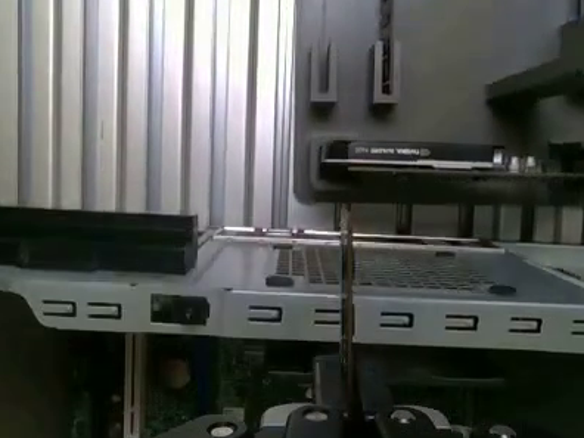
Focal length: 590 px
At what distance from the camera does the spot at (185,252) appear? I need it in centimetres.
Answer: 21.3 cm.
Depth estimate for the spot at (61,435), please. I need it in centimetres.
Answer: Looks like 35.1 cm.
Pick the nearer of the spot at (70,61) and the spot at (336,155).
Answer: The spot at (336,155) is the nearer one.
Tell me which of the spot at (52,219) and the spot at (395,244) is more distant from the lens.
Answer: The spot at (395,244).
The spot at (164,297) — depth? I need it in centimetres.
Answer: Depth: 19.6 cm.
